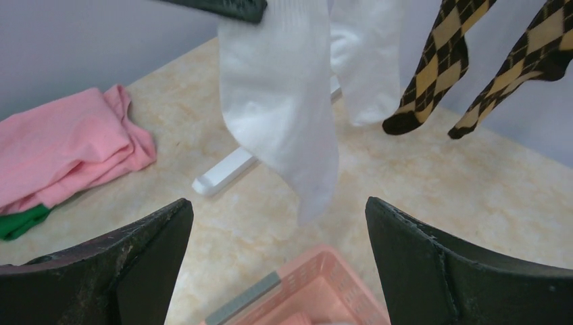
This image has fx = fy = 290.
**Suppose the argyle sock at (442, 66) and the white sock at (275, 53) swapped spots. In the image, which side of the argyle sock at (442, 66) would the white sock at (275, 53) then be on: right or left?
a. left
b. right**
b

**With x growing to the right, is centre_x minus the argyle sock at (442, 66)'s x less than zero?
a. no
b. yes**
b

